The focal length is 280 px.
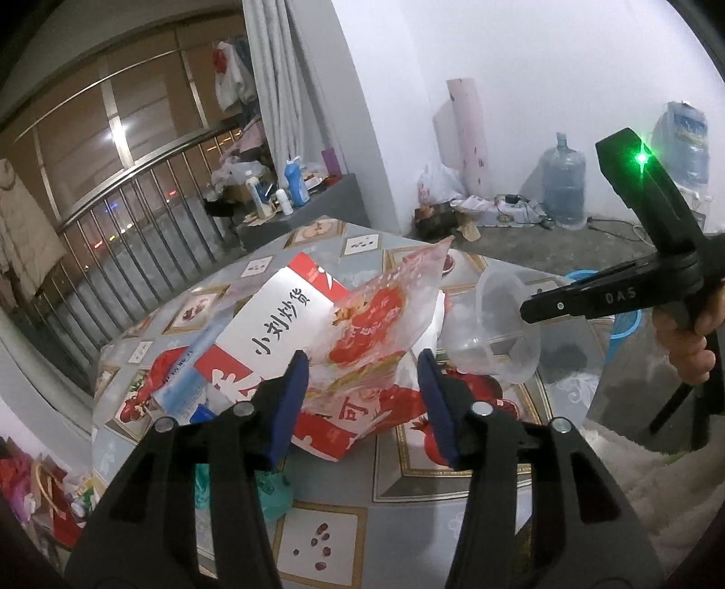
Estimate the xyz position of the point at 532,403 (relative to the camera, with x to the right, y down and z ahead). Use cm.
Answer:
(12.5, 8.6, 16.6)

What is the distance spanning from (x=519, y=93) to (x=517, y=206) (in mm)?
656

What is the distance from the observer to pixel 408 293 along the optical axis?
0.573 ft

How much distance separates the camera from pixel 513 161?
131.6 centimetres

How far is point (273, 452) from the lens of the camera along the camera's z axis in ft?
0.209

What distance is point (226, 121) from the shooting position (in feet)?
6.343

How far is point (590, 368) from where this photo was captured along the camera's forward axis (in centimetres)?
17.0

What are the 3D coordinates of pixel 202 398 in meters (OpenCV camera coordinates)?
(-0.173, 0.118, 0.243)

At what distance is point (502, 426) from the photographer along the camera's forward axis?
0.064 metres

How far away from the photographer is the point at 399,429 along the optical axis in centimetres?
18.9

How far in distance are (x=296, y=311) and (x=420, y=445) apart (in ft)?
0.482

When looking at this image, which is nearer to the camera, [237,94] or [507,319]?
[507,319]

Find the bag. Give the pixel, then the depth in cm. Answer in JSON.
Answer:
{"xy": [290, 317], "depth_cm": 22.5}

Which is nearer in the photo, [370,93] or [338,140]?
[370,93]

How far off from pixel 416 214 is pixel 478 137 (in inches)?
22.93

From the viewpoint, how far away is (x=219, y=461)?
0.171 ft

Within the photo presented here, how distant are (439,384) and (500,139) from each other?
1664mm

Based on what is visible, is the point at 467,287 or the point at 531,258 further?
the point at 531,258
